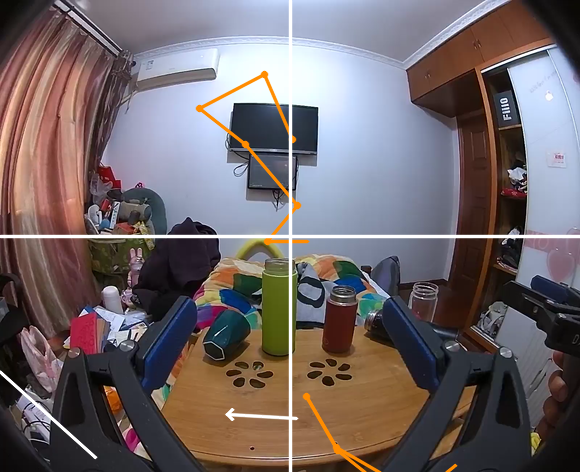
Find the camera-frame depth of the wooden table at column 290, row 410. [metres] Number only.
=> 0.24
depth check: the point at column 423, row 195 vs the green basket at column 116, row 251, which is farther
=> point at column 423, row 195
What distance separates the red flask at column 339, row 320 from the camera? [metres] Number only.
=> 0.38
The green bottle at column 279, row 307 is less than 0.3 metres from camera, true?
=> no
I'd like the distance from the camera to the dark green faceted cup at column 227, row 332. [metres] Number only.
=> 0.36
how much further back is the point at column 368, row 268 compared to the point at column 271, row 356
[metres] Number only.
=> 1.04
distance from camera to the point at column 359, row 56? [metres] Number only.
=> 1.71
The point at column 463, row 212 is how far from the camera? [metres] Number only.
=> 1.97
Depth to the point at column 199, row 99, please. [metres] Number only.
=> 1.66
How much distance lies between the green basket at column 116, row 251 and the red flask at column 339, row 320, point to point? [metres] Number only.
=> 1.70
